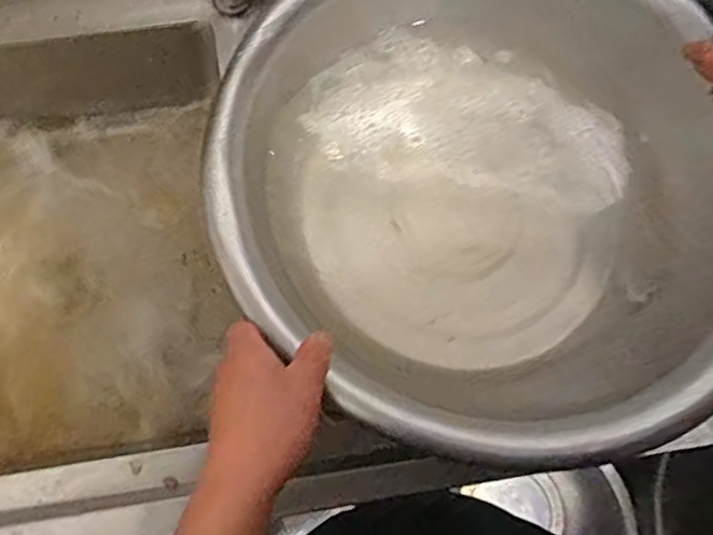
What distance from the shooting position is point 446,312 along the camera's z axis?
24.38 inches

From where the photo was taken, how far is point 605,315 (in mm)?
612

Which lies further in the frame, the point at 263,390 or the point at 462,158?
the point at 462,158

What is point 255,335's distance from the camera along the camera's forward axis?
456 mm

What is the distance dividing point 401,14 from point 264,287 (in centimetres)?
32.9

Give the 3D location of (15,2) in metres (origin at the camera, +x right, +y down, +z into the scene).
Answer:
(-0.362, -0.282, 0.619)

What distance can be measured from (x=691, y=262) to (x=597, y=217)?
0.270ft

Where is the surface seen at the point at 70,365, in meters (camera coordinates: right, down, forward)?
(-0.361, 0.124, 0.777)

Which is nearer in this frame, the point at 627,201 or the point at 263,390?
the point at 263,390

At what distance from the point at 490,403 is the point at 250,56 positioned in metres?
0.36

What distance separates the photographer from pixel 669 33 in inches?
23.16

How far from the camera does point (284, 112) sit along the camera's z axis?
1.988ft

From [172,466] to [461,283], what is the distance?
315 mm

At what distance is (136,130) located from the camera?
83.8cm

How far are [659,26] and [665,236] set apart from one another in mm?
182

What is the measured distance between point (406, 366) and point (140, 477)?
0.26 metres

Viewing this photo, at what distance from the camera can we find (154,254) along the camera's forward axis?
82.3 centimetres

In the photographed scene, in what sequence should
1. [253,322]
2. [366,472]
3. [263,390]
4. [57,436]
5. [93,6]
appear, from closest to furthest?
[263,390], [253,322], [366,472], [93,6], [57,436]

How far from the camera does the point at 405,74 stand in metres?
0.65

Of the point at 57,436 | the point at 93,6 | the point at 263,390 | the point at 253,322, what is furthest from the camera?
the point at 57,436

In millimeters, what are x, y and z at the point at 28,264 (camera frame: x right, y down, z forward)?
(-432, -3, 793)

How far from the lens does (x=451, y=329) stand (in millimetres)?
616

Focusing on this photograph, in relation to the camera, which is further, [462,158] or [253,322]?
[462,158]
